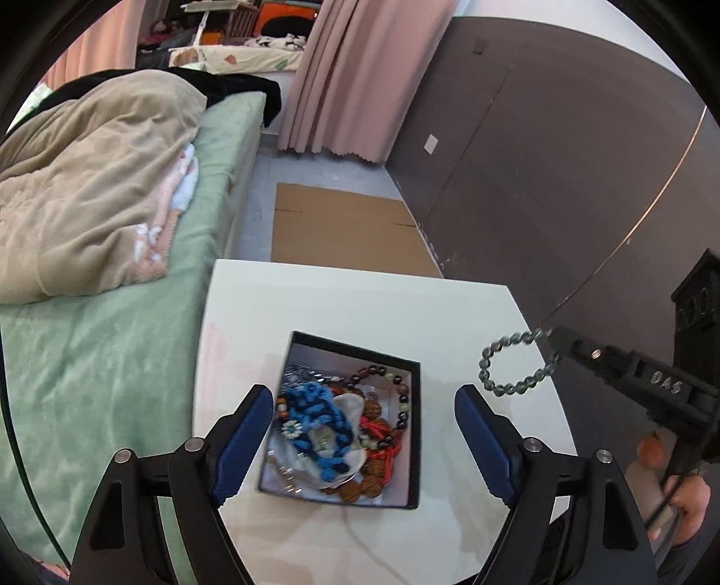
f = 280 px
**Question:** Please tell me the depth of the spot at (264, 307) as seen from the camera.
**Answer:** about 26.7 centimeters

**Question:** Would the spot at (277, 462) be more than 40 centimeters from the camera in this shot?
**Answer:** nope

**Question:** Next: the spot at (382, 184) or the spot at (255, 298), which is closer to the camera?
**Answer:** the spot at (255, 298)

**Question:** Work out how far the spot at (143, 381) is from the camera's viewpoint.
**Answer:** about 18.2 centimeters

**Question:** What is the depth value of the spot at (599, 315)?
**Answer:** about 49.9 centimeters

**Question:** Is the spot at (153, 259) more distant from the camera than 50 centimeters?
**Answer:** nope

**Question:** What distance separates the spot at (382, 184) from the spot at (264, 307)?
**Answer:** about 145.2 centimeters

